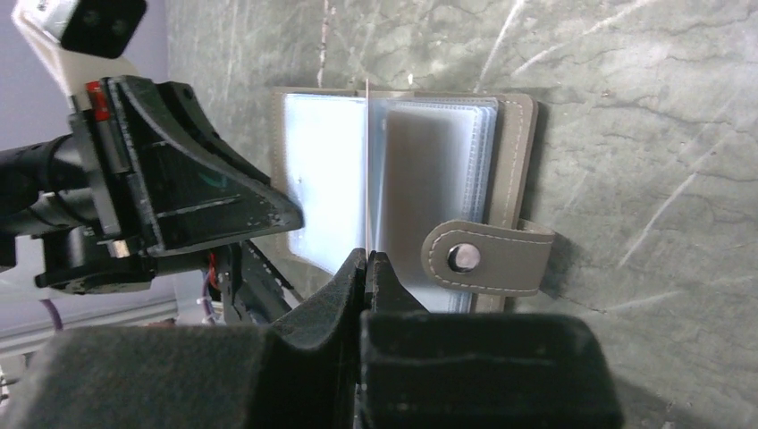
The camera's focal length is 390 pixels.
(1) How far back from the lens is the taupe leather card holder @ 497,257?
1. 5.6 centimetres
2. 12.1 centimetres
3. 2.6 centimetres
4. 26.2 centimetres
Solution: 2.
